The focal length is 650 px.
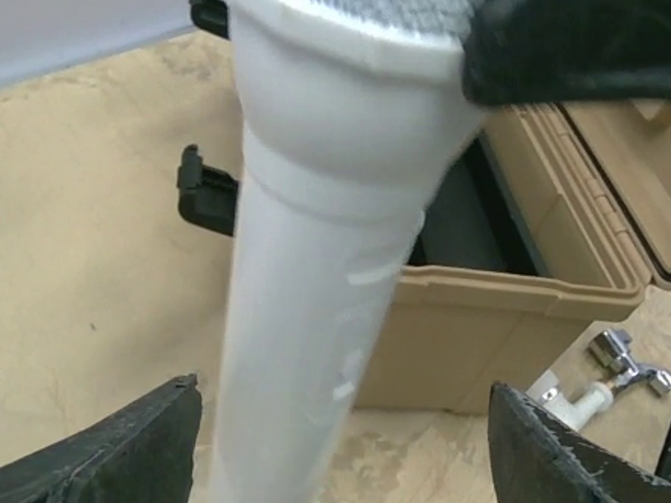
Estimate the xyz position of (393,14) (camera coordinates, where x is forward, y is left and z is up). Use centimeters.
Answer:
(8.4, -0.8, 3.0)

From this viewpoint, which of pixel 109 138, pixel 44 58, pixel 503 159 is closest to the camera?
pixel 503 159

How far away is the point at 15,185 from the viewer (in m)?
0.58

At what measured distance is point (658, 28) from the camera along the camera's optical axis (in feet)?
0.27

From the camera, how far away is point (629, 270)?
419 millimetres

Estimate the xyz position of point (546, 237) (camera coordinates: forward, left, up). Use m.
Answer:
(0.500, -0.166, 0.011)

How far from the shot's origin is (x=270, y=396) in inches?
5.62

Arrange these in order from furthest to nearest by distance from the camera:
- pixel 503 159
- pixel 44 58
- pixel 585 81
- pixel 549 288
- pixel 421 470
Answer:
pixel 44 58
pixel 503 159
pixel 421 470
pixel 549 288
pixel 585 81

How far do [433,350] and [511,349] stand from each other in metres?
0.06

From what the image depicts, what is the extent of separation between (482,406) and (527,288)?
0.16 m

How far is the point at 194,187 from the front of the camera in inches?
15.78

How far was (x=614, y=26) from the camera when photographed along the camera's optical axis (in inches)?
3.15

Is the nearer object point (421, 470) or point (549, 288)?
point (549, 288)

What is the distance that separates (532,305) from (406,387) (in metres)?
0.12

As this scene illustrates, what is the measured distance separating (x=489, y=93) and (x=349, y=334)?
6.1cm

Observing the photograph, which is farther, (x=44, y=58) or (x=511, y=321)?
(x=44, y=58)

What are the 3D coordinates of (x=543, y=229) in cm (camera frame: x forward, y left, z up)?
(50.5, -16.5, 1.7)

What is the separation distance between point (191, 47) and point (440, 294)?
569mm

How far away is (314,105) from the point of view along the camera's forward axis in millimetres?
91

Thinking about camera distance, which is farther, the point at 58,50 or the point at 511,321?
the point at 58,50

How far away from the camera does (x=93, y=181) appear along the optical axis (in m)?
0.60

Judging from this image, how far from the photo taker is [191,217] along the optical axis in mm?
402
